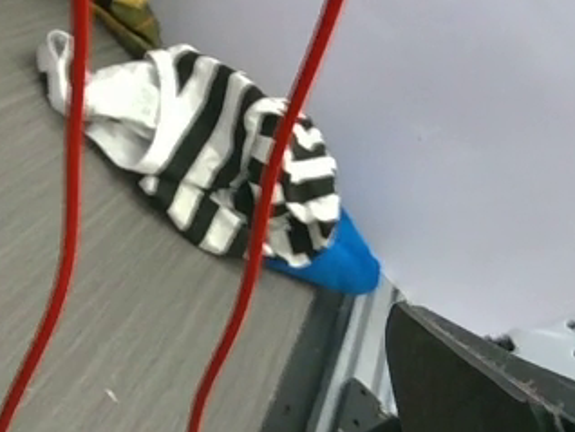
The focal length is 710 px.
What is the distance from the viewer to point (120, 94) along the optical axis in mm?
536

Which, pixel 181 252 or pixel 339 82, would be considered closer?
pixel 181 252

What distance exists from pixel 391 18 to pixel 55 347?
460 mm

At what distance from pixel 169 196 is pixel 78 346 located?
166 mm

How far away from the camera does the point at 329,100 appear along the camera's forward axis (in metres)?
0.733

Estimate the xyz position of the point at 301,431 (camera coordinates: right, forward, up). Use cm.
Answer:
(0.9, 51.4, -15.5)

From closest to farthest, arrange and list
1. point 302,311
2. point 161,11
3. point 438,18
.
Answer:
1. point 302,311
2. point 438,18
3. point 161,11

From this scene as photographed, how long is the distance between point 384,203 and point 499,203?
113 millimetres

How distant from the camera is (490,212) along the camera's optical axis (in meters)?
0.744

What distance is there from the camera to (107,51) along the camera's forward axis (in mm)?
659

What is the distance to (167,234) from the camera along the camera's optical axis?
542 millimetres

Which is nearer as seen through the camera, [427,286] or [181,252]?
[181,252]

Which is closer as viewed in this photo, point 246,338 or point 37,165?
point 37,165

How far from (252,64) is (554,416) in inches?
26.50

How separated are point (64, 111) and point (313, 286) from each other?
0.276 meters

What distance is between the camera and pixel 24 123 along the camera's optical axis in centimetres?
49.8

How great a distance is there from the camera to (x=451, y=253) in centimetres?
76.8

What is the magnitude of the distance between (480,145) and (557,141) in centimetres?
6.9

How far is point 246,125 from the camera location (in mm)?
534

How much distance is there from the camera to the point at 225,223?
557 millimetres

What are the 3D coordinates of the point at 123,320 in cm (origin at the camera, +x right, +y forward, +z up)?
(-10.5, 44.7, -6.7)

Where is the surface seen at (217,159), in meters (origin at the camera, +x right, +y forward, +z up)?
(-0.054, 0.547, 0.043)

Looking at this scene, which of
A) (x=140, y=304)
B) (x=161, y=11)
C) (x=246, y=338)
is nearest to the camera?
(x=140, y=304)
